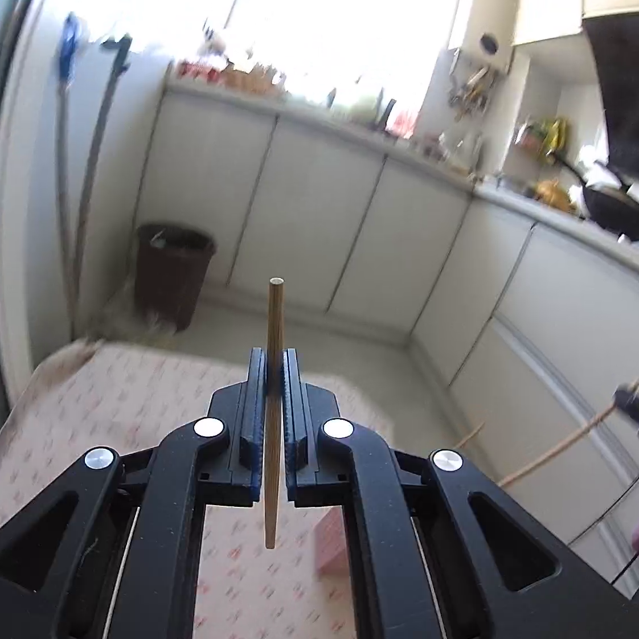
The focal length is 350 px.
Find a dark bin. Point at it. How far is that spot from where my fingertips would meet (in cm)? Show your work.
Where the fingertips would meet: pixel (275, 366), depth ≈ 13.1 cm
Dark bin: pixel (173, 255), depth ≈ 96.8 cm
Ahead = object depth − fingertip depth = 96.8 − 13.1 = 83.7 cm
Right of the fingertips ≈ -29.1 cm
Down from the fingertips ≈ -8.8 cm
Distance = √(ahead² + right² + down²) = √(83.7² + (-29.1)² + (-8.8)²) = 89.1 cm
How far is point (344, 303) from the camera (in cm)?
138.9
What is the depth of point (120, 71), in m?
0.482
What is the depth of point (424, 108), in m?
1.583
